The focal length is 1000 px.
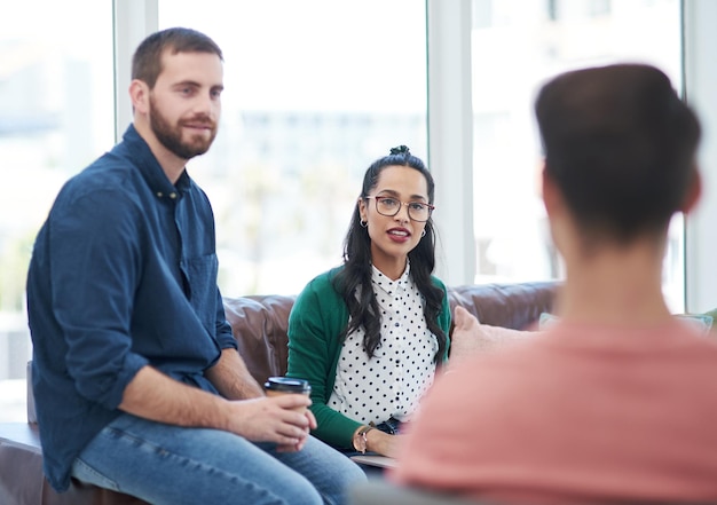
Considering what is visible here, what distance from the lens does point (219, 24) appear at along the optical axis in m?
3.87

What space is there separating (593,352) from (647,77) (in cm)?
29

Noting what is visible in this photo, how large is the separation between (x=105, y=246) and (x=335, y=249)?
2.17 meters

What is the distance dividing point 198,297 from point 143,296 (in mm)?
244

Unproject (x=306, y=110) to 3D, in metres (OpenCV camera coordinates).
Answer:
(-0.21, -0.59, 4.14)

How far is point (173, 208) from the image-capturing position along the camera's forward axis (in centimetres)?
236

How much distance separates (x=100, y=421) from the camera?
7.16 feet

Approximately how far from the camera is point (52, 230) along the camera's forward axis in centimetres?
212

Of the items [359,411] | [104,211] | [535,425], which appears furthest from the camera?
[359,411]

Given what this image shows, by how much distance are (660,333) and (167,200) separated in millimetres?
1545

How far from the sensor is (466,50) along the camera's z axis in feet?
14.8

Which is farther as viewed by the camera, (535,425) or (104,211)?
(104,211)

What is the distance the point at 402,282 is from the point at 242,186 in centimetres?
112

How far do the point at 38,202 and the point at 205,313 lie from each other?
1237 mm

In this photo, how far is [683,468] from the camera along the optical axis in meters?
0.98

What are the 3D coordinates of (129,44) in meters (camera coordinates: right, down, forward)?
(-0.83, -0.75, 3.64)

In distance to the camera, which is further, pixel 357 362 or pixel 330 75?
pixel 330 75

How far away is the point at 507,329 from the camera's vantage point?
12.0 feet

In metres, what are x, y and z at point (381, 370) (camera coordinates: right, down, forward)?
(0.07, 0.34, 2.90)

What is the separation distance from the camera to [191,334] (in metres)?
2.30

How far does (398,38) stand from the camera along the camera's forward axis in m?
4.46

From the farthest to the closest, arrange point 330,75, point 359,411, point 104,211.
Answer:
point 330,75
point 359,411
point 104,211

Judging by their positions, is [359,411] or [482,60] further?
[482,60]
